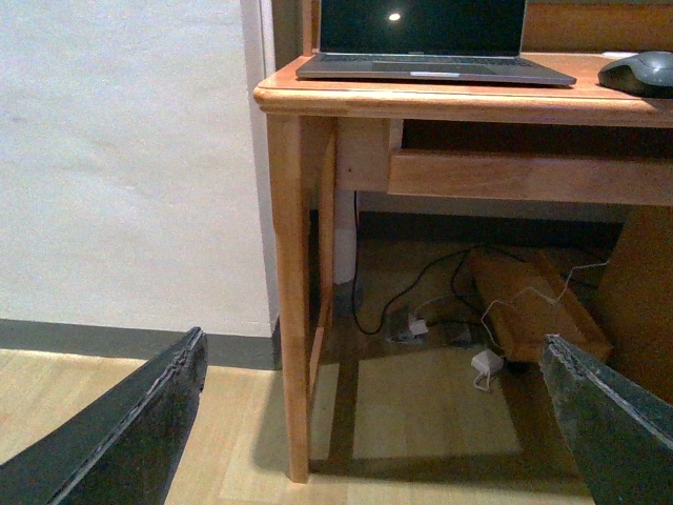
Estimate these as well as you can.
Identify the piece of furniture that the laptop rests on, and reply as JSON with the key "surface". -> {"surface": "wooden desk"}
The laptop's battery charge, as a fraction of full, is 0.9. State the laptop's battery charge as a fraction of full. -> 0.9 of full
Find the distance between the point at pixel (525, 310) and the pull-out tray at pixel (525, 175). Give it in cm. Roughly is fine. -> 79 cm.
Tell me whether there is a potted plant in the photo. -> No, there is no potted plant in view.
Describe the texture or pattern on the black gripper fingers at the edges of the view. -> Fine parallel ridges
